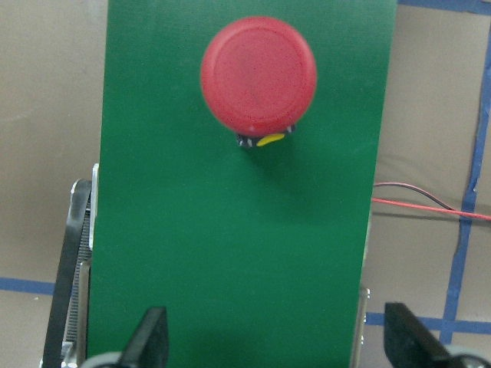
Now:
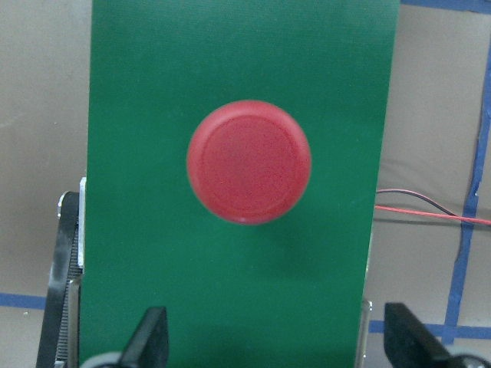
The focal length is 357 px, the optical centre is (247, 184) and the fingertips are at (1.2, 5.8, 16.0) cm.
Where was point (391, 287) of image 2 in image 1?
[390, 280]
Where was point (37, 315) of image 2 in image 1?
[47, 300]
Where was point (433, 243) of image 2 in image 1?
[431, 237]
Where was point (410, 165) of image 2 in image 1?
[408, 161]
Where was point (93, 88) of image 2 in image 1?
[107, 76]
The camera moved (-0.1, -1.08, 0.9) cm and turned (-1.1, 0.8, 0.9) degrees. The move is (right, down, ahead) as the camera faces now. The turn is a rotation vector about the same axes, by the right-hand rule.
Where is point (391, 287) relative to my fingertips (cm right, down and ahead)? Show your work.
Match in image 1: (390, 280)
Lens distortion: small
Without the rotation = (390, 280) rotated by (1.1, -0.8, -0.9) degrees = (385, 270)
Shift in y = 270 - 287 = -17 px
Pixels from centre = 270 - 184 = 86 px
Depth = (focal length * move down - pixels from centre * move ahead) / shift = (357 * (-1.08) - 86 * 0.9) / (-17) = (-385.56 - 77.4) / (-17) = -462.96 / (-17) = 27.2 cm
Right of the camera = (x - centre x) * depth / focal length = (391 - 247) * 27.2 / 357 = 11.0 cm
Down from the camera = (y - centre y) * depth / focal length = (287 - 184) * 27.2 / 357 = 7.8 cm
From the fingertips = (right, down, depth) - fingertips = (11.0, 7.8, 27.2) - (1.2, 5.8, 16.0) = (9.8, 2.0, 11.2) cm
Between the fingers? no
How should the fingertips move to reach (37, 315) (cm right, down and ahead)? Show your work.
Match in image 1: (47, 300)
Lens distortion: small
Without the rotation = (47, 300) rotated by (1.1, -0.8, -0.9) degrees = (43, 297)
Shift in y = 297 - 315 = -18 px
Pixels from centre = 297 - 184 = 113 px
Depth = (focal length * move down - pixels from centre * move ahead) / shift = (357 * (-1.08) - 113 * 0.9) / (-18) = (-385.56 - 101.7) / (-18) = -487.26 / (-18) = 27.1 cm
Right of the camera = (x - centre x) * depth / focal length = (37 - 247) * 27.1 / 357 = -15.9 cm
Down from the camera = (y - centre y) * depth / focal length = (315 - 184) * 27.1 / 357 = 9.9 cm
From the fingertips = (right, down, depth) - fingertips = (-15.9, 9.9, 27.1) - (1.2, 5.8, 16.0) = (-17.1, 4.1, 11.1) cm
Between the fingers? no
